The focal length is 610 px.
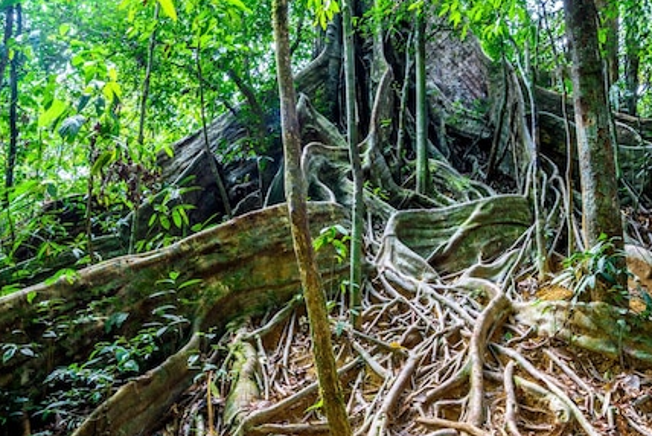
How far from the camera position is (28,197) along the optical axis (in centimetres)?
453

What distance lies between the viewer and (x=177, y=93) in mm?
7209

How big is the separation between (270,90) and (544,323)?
471 cm

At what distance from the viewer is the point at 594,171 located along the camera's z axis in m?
3.85

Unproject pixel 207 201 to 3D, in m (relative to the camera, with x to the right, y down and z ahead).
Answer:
(-1.37, -0.18, 7.33)

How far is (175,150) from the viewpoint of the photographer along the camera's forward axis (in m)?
7.51

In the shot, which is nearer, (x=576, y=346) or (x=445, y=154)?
(x=576, y=346)

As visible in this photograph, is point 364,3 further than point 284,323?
Yes

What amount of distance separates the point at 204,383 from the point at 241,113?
156 inches

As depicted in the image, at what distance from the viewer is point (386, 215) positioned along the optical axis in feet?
19.9

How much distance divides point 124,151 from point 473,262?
3.08m

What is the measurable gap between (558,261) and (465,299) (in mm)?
1132

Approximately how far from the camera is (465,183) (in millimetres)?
6756

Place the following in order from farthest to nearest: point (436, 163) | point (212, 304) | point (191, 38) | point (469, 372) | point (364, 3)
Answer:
point (364, 3)
point (436, 163)
point (191, 38)
point (212, 304)
point (469, 372)

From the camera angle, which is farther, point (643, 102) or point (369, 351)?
point (643, 102)

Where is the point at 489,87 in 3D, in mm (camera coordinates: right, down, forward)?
(2156, -1711, 7995)

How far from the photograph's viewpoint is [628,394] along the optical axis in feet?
11.1

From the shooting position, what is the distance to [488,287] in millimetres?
4637

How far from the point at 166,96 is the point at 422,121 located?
3036 millimetres

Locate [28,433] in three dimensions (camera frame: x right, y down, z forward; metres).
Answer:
(-1.72, 1.26, 3.68)

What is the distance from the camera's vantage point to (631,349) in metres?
3.53

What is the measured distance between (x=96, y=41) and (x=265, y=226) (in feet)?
10.2

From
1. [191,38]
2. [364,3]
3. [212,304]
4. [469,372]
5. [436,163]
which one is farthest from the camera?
[364,3]
